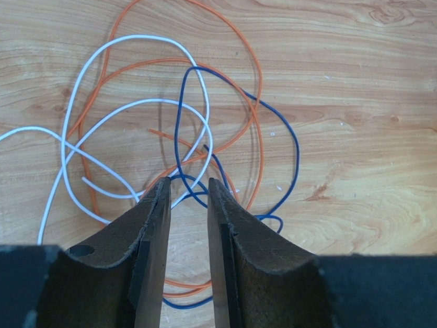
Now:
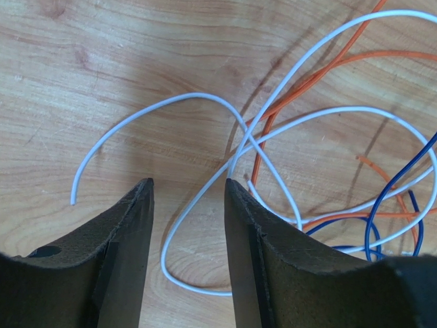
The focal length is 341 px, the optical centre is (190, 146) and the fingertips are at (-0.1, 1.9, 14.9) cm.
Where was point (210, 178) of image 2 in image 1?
[51, 188]
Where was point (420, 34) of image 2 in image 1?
[150, 50]
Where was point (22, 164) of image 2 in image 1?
out of view
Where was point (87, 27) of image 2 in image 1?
out of view
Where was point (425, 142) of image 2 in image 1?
[193, 109]
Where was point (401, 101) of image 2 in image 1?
[162, 90]
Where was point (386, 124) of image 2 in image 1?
[161, 107]
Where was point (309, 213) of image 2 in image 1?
[144, 187]
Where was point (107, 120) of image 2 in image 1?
out of view
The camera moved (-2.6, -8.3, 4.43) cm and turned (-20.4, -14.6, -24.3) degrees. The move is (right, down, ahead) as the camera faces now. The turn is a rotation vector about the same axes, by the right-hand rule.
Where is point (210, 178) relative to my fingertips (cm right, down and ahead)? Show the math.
Match in image 1: (51, 188)
Lens distortion: small
Corrected for the turn = (51, 188) rotated by (20.4, 14.6, 24.3) degrees = (160, 27)
Shift in y = 27 - 178 = -151 px
Pixels from centre = 27 - 146 = -119 px
Depth = (focal length * move down - pixels from centre * move ahead) / shift = (341 * (-8.3) - (-119) * 4.43) / (-151) = (-2830.3 - (-527.17)) / (-151) = -2303.13 / (-151) = 15.3 cm
Right of the camera = (x - centre x) * depth / focal length = (210 - 190) * 15.3 / 341 = 0.9 cm
Down from the camera = (y - centre y) * depth / focal length = (178 - 146) * 15.3 / 341 = 1.4 cm
From the fingertips = (right, down, depth) - fingertips = (0.9, 1.4, 15.3) - (-0.1, 1.9, 14.9) = (1.0, -0.5, 0.4) cm
Is that point where the fingertips would close? maybe
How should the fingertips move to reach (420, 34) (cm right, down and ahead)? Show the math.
Match in image 1: (150, 50)
Lens distortion: small
Corrected for the turn = (150, 50) rotated by (20.4, 14.6, 24.3) degrees = (319, -93)
Shift in y = -93 - 34 = -127 px
Pixels from centre = -93 - 146 = -239 px
Depth = (focal length * move down - pixels from centre * move ahead) / shift = (341 * (-8.3) - (-239) * 4.43) / (-127) = (-2830.3 - (-1058.77)) / (-127) = -1771.53 / (-127) = 13.9 cm
Right of the camera = (x - centre x) * depth / focal length = (420 - 190) * 13.9 / 341 = 9.4 cm
Down from the camera = (y - centre y) * depth / focal length = (34 - 146) * 13.9 / 341 = -4.6 cm
From the fingertips = (right, down, depth) - fingertips = (9.4, -4.6, 13.9) - (-0.1, 1.9, 14.9) = (9.5, -6.5, -1.0) cm
Is that point where the fingertips would close? no
